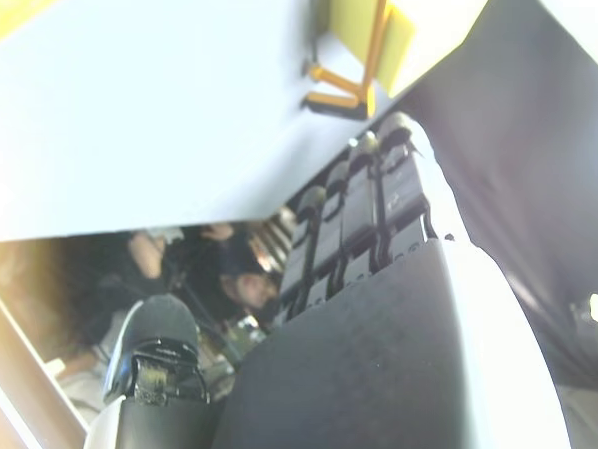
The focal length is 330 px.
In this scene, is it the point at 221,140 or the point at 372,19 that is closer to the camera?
the point at 372,19

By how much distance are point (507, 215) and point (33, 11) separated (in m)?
0.897

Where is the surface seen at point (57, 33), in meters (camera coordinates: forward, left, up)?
(0.190, 0.133, 0.105)

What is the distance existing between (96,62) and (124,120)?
6.0 centimetres

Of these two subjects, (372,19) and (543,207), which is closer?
(372,19)

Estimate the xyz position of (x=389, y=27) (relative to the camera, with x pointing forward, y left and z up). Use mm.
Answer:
(271, -73, 158)

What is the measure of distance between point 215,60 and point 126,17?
0.087 metres

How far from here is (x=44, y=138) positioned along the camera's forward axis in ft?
0.782

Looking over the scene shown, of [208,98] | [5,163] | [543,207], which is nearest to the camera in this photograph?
[5,163]

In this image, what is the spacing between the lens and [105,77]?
0.234 meters

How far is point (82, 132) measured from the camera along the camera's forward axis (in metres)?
0.257

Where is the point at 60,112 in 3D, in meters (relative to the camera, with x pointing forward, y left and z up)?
(0.231, 0.160, 0.075)

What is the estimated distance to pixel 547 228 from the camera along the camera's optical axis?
720 millimetres

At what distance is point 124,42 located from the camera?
0.731 ft

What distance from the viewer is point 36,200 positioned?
11.07 inches

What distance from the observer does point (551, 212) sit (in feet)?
2.290

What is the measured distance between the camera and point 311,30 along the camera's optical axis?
0.338 meters

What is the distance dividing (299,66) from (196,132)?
134 millimetres

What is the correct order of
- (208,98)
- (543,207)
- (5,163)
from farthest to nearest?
(543,207)
(208,98)
(5,163)

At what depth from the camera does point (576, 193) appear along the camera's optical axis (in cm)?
64.1

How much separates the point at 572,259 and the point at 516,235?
0.408ft

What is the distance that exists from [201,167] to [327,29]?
0.211 metres

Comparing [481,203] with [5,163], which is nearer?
[5,163]
